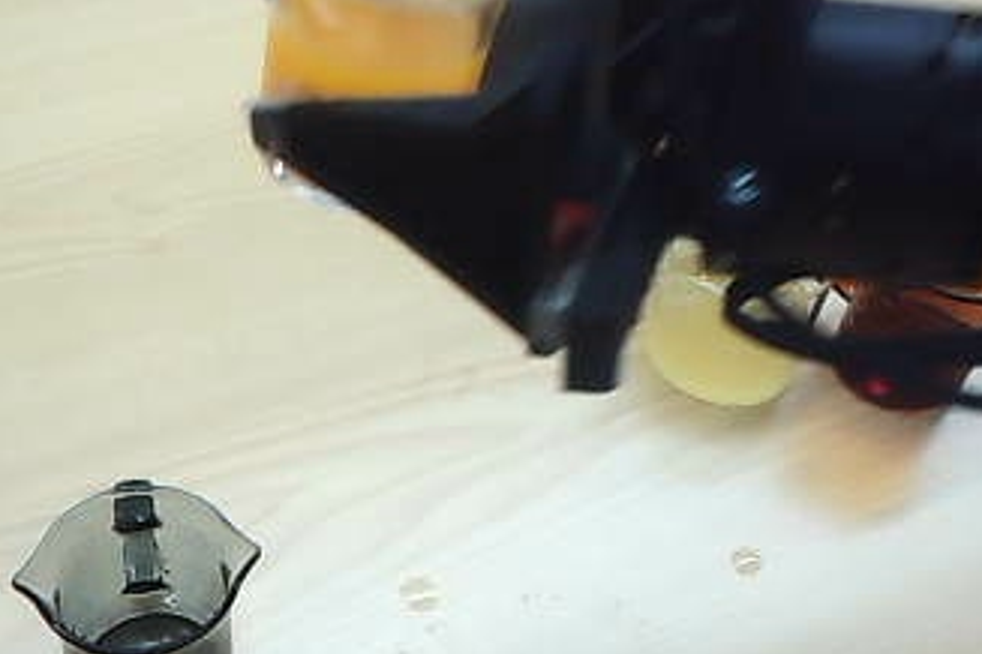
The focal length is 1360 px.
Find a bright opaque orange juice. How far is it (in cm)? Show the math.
Position in the image: (343, 37)
Edges: (267, 39), (484, 35)
Span in pixels = sqrt((484 - 267)^2 + (39 - 35)^2) = 217 px
Real span: about 4.8 cm
Depth = focal length * real span / span in pixels = 1360 * 4.8 / 217 = 30.1 cm
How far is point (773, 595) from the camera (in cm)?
46.2
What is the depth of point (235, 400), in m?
0.510
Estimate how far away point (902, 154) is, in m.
0.251
